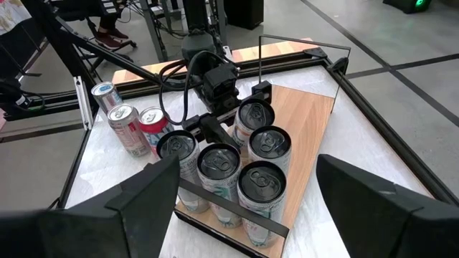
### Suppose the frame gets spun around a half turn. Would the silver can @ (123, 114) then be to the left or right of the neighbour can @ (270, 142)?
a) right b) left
a)

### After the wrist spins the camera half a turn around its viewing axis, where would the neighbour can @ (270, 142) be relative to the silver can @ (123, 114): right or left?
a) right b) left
b)

